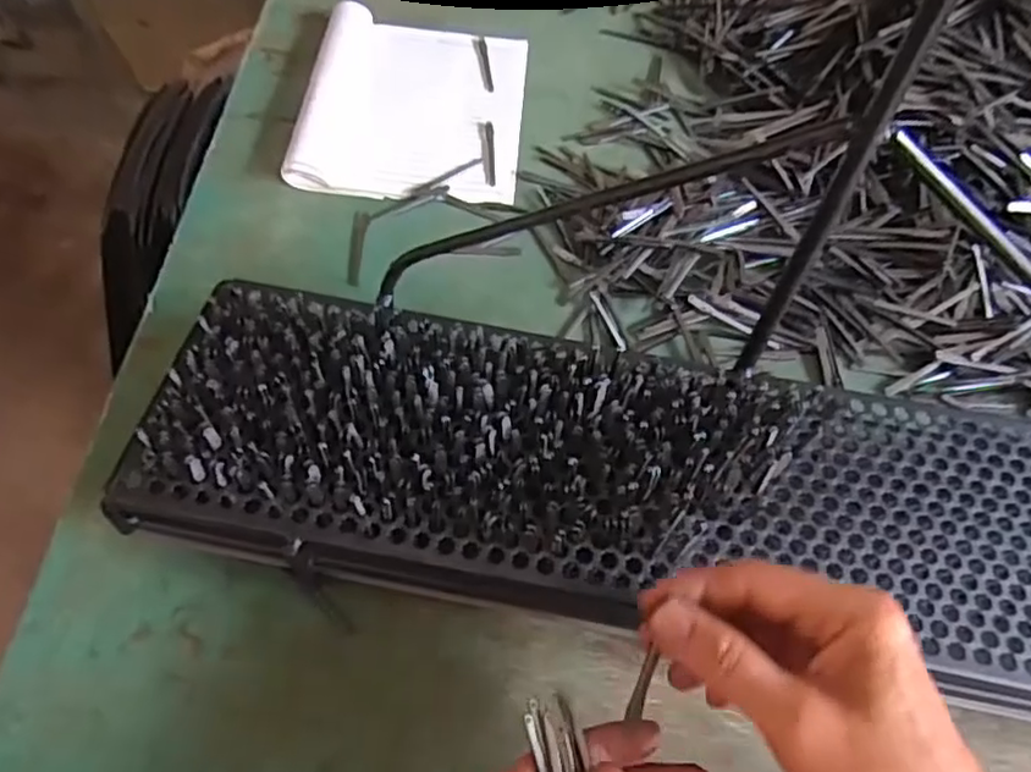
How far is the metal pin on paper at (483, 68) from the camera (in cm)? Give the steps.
Opposite edges: (478, 37), (491, 92)
True span: about 4.8 cm
Apparent span = sqrt((491 - 478)^2 + (92 - 37)^2) = 57 px
Focal length: about 740 px
Distance from the camera = focal length * true span / apparent span = 740 * 4.8 / 57 = 62.3 cm
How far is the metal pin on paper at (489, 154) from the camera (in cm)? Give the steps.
Opposite edges: (486, 122), (489, 185)
True span: about 5.0 cm
Apparent span = sqrt((489 - 486)^2 + (185 - 122)^2) = 63 px
Distance from the camera = focal length * true span / apparent span = 740 * 5.0 / 63 = 58.7 cm
